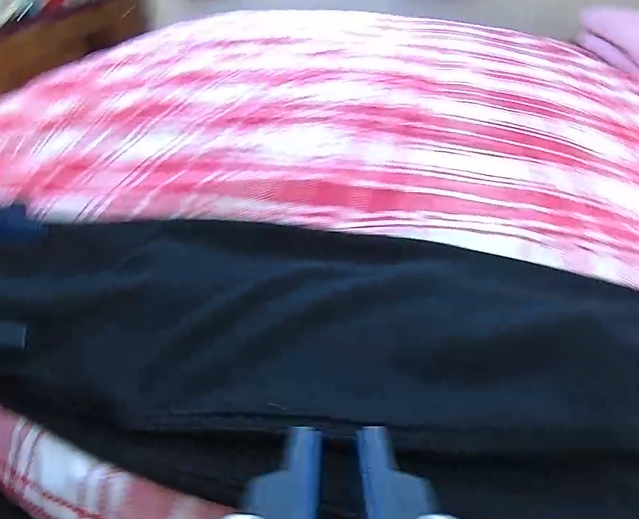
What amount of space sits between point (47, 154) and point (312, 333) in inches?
17.91

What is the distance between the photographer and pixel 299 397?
0.535 ft

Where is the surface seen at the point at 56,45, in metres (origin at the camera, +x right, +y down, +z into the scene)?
(-1.321, -1.147, 1.755)

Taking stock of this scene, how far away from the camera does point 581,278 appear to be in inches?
8.00

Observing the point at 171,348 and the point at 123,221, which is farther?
the point at 123,221

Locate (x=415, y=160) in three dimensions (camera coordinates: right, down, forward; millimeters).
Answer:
(80, -86, 361)

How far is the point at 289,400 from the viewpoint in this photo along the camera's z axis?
163 millimetres

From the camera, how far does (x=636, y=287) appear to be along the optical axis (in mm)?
196

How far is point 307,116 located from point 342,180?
0.171 m

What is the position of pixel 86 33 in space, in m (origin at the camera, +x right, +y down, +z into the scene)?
(-1.259, -1.292, 1.935)

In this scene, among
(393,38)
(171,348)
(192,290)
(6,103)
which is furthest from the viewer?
(393,38)

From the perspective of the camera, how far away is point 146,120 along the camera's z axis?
0.503 m

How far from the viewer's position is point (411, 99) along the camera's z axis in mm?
507

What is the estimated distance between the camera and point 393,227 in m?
0.262

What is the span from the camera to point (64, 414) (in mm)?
181

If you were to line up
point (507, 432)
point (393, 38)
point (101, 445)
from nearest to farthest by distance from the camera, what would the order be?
point (507, 432)
point (101, 445)
point (393, 38)

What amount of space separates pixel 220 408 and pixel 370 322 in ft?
0.240

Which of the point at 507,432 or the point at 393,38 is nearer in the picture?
the point at 507,432

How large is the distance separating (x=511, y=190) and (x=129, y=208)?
29.4 cm

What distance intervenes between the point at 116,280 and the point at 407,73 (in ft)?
1.753

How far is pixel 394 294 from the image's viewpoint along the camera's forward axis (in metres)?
0.200

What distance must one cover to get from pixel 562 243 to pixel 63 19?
8.091ft

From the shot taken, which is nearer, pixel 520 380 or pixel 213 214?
pixel 520 380
